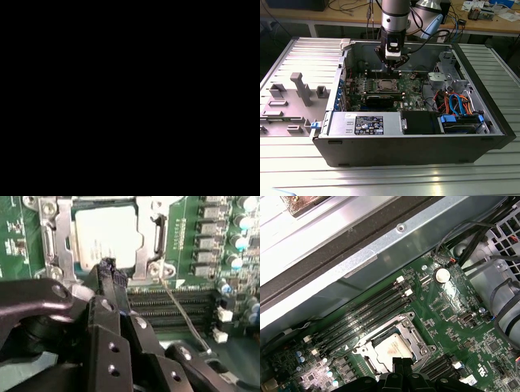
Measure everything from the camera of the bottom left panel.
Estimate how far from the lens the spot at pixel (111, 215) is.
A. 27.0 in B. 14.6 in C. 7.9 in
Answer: C
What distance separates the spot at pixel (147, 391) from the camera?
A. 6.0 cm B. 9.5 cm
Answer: B
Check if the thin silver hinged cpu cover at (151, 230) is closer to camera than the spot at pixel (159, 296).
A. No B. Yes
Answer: B
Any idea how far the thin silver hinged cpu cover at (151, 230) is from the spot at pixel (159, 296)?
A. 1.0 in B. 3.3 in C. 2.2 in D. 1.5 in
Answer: C
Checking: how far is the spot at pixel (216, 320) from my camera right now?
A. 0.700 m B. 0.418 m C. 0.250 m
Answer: C
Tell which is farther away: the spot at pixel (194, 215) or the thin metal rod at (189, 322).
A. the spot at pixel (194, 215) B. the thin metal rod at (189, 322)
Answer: B
